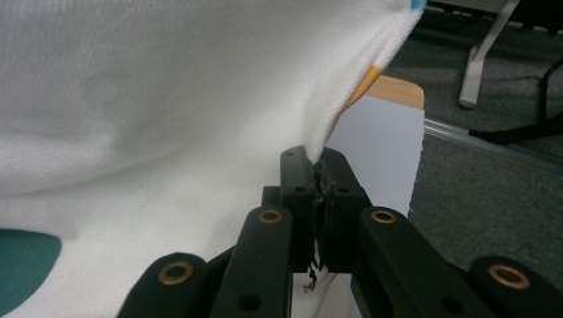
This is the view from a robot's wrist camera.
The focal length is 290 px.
Q1. the spot at pixel <521, 137> further from lens than the spot at pixel <562, 109>
(yes/no)
A1. no

Q2. the spot at pixel <480, 247> further from lens than the spot at pixel <441, 160>
(yes/no)
A2. no

Q3. the spot at pixel <506, 125> further from lens than the spot at pixel <372, 129>
(yes/no)
A3. yes

Q4. From where this photo was taken, how far away is the spot at pixel <389, 170>?
A4. 29.2 centimeters

Q5. How far are the spot at pixel <521, 137> and the spot at pixel <562, 109> from each other?
A5. 40.2 centimeters

Q6. How far is it from the spot at pixel <389, 170> over to the spot at pixel <480, 247>?
A6. 81.4 centimeters

